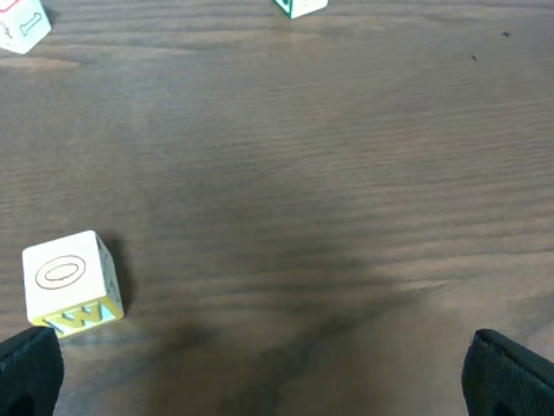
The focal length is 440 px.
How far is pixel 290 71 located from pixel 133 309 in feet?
0.563

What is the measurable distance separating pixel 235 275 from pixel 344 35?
187 millimetres

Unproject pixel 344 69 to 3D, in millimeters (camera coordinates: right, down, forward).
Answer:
(43, -88, 280)

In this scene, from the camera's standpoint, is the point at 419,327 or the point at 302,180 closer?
the point at 419,327

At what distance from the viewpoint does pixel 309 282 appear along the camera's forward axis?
8.07 inches

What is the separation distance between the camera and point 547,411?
0.234 feet

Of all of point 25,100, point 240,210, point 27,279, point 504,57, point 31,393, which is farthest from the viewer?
point 504,57

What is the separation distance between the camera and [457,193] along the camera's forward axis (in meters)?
0.235

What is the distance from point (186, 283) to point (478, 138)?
18.2 centimetres

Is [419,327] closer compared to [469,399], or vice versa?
[469,399]

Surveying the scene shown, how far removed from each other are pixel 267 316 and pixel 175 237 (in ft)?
0.192

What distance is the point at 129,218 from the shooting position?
0.216 metres

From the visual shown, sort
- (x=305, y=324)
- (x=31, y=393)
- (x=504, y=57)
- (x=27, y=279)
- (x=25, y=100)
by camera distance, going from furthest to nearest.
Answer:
(x=504, y=57), (x=25, y=100), (x=305, y=324), (x=27, y=279), (x=31, y=393)

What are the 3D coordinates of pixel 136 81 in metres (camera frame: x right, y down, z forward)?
(-0.087, -0.078, 0.265)

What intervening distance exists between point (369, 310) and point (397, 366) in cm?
2.5

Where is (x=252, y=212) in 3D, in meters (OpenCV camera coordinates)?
(-0.013, 0.002, 0.222)

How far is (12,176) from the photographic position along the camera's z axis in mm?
225

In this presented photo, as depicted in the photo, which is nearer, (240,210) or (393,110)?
(240,210)

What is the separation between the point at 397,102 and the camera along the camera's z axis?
0.267m

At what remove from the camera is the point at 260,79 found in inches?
10.70

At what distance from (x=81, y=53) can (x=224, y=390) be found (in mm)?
226

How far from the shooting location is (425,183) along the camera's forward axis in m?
0.238

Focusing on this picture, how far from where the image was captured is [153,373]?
18.0cm
